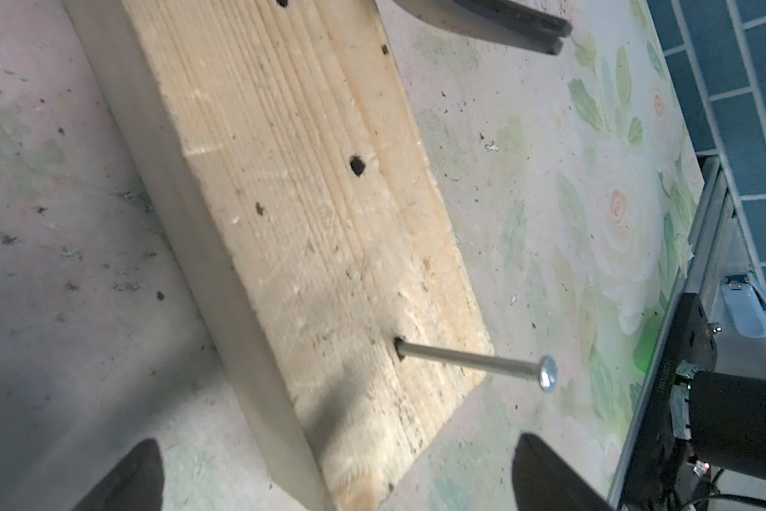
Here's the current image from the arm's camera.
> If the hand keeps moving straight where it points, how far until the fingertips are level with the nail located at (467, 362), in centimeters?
2.3 centimetres
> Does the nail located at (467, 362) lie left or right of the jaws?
Right
